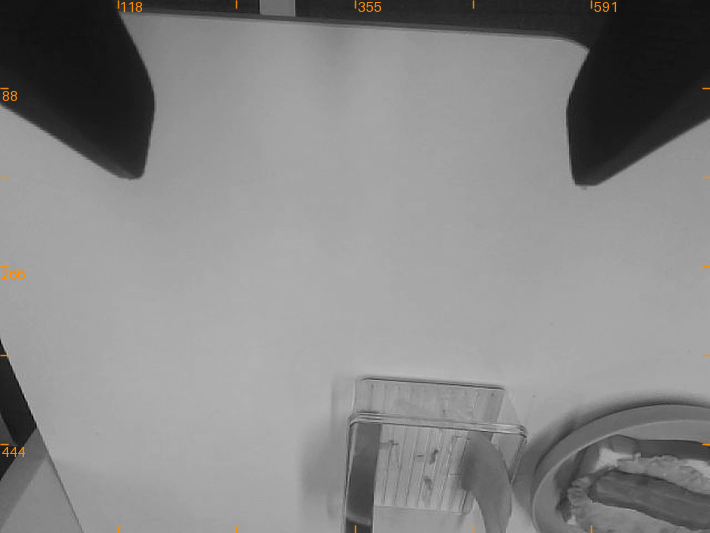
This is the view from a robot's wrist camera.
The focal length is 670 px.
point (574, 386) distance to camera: 46.9 cm
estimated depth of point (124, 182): 38.3 cm
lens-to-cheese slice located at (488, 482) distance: 47.3 cm
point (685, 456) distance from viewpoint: 46.3 cm
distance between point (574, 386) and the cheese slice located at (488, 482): 9.0 cm
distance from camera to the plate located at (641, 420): 45.2 cm
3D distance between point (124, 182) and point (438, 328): 21.4 cm
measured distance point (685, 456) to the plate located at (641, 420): 4.6 cm
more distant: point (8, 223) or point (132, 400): point (132, 400)
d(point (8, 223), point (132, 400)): 16.3 cm
